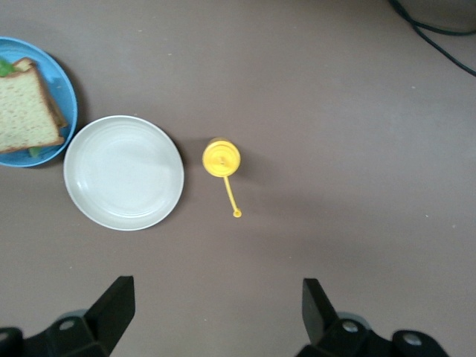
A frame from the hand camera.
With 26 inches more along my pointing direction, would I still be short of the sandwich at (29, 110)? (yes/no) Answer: No
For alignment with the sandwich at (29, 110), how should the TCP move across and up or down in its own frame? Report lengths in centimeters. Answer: Shift 30.8 centimeters left and 13.3 centimeters up.
